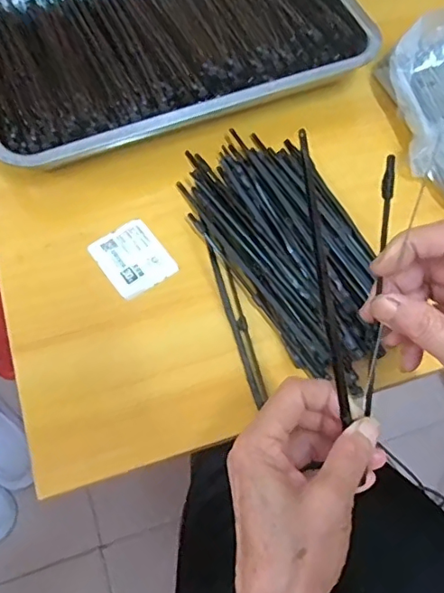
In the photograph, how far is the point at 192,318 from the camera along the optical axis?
40.7 centimetres

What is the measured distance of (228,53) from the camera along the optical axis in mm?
485

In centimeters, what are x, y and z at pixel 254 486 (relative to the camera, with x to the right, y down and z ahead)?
(1.6, 9.1, 25.9)

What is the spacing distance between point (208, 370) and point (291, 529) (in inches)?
6.28

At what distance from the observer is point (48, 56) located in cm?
47.9

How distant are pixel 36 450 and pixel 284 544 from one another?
0.190 m

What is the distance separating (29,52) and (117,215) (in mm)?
175

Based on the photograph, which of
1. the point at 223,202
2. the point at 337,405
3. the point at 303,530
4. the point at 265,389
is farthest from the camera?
the point at 223,202

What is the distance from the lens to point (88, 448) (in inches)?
14.18

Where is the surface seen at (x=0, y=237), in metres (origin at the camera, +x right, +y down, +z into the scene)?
(-0.177, -0.047, 0.433)

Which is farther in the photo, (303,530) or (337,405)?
(337,405)

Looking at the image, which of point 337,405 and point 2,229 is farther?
point 2,229

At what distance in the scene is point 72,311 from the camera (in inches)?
15.75

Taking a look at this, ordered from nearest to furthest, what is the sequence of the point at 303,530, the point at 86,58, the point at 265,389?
the point at 303,530
the point at 265,389
the point at 86,58

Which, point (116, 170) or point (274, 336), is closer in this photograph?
point (274, 336)

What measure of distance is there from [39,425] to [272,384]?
0.162 meters

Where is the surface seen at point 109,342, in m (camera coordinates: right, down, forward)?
(-0.081, 0.033, 0.392)

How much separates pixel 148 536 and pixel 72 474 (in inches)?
21.17

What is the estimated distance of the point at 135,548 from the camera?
814 millimetres

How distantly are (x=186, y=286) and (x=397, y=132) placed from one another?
24.3cm

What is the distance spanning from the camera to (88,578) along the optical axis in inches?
30.56

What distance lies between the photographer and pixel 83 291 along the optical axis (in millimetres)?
410

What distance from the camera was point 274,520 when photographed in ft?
0.820
